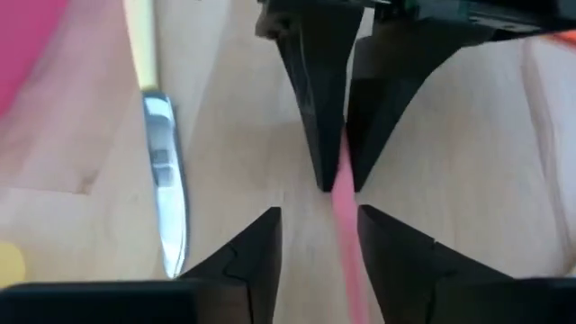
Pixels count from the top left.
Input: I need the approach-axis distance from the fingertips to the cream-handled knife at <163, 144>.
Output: 5 centimeters.
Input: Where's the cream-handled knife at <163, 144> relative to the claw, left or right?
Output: Left.
